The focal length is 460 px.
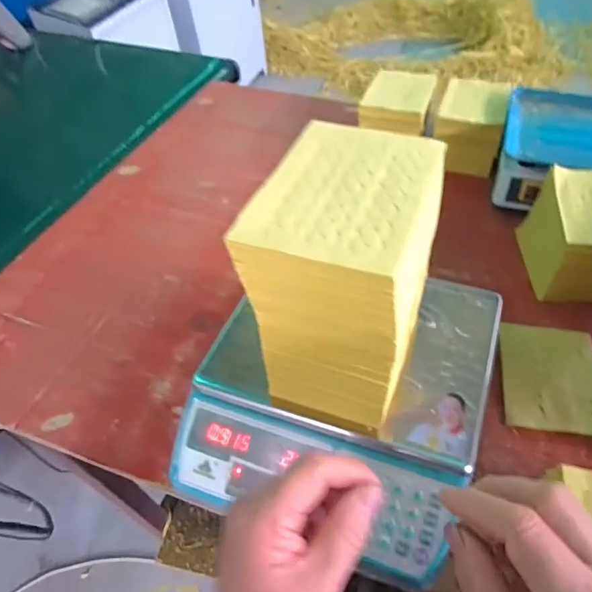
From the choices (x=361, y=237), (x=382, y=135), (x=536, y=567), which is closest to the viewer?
(x=536, y=567)

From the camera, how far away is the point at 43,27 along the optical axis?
71.75 inches

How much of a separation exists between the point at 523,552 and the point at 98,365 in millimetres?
579

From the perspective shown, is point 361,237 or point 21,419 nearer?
point 361,237

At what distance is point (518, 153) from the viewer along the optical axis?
0.714 meters

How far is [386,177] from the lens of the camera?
1.131ft

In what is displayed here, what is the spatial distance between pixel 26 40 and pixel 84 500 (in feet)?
4.288

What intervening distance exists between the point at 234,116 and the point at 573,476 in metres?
0.987

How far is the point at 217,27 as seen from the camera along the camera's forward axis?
247.6cm

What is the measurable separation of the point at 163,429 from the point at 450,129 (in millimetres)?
686

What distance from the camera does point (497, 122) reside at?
0.778 m

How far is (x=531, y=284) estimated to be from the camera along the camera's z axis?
25.62 inches

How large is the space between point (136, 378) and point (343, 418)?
318 mm

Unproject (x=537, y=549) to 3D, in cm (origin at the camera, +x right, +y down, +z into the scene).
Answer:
(11.0, 11.5, 19.4)

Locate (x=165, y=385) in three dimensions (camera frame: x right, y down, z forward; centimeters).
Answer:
(-17.1, 12.0, 61.6)

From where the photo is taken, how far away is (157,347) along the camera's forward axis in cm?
65.1

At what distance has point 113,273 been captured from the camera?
2.472 feet

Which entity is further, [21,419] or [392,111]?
[392,111]

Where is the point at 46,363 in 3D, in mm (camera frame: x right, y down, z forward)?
(-338, 94, 649)

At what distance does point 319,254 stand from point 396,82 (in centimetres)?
68.8

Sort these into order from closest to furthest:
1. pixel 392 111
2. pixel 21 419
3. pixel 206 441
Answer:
pixel 206 441 < pixel 21 419 < pixel 392 111

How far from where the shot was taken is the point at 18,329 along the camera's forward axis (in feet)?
2.297

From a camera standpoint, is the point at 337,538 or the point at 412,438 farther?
the point at 412,438
